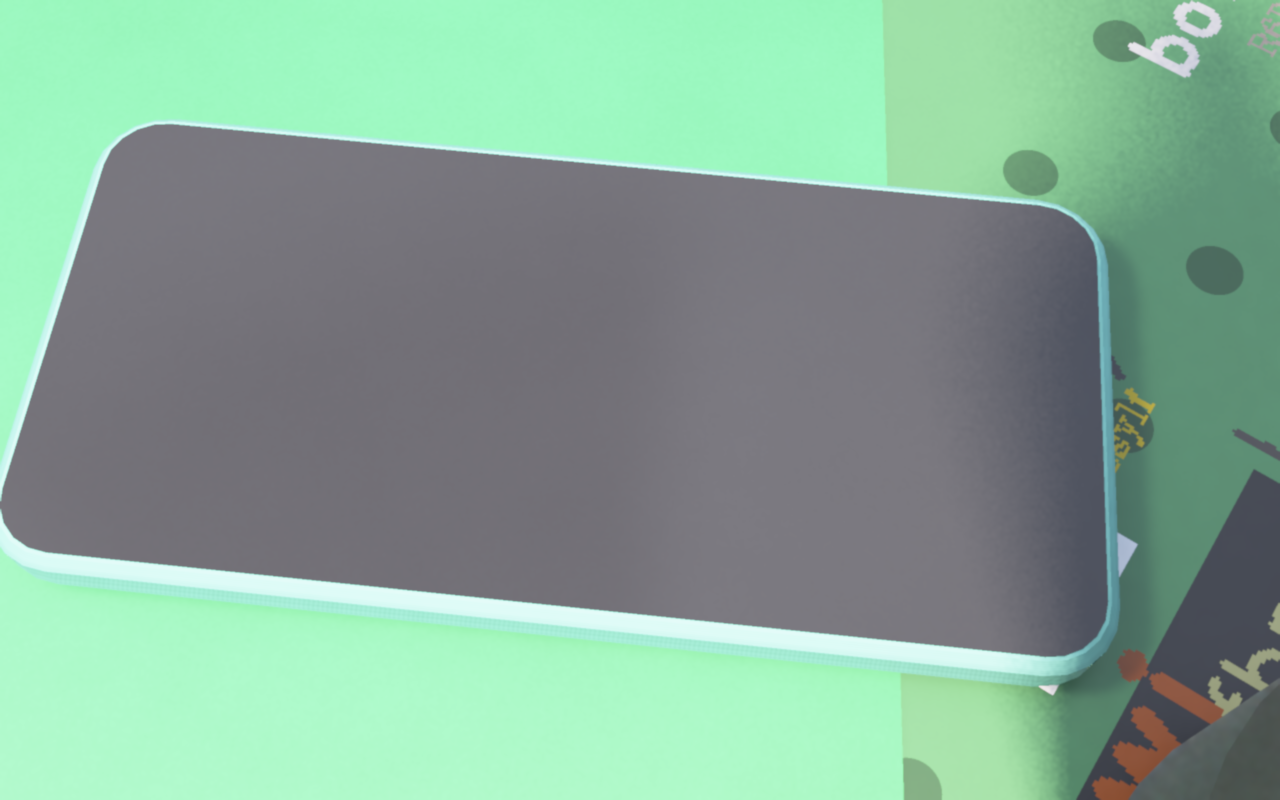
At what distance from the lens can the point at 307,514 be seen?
195 mm

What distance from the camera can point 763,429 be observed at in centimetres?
20.1

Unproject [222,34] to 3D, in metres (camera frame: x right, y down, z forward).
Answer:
(-0.067, -0.058, 0.239)

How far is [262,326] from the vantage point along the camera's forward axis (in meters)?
0.207

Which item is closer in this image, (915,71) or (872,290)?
(872,290)

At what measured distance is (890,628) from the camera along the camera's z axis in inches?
7.45

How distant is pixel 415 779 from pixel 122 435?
60 mm

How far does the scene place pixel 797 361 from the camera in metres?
0.206

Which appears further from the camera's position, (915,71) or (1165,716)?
(915,71)

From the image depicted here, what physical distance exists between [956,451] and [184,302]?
4.24 inches

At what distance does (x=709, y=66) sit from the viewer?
238mm

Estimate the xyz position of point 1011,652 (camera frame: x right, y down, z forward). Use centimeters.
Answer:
(4.7, 3.2, 18.8)

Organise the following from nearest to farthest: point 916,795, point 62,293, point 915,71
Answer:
point 916,795 → point 62,293 → point 915,71

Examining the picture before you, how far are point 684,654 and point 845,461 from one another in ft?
0.109

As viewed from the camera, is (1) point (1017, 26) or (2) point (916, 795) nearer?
(2) point (916, 795)

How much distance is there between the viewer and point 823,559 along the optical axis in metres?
0.193

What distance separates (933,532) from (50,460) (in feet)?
0.382

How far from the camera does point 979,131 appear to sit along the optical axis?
0.233 metres

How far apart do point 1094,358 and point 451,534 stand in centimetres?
9.1

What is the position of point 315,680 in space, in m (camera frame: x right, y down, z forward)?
(-0.042, 0.036, 0.194)

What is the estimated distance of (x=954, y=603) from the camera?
0.191m

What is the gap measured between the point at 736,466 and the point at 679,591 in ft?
0.062

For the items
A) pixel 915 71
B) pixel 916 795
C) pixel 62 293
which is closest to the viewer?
pixel 916 795
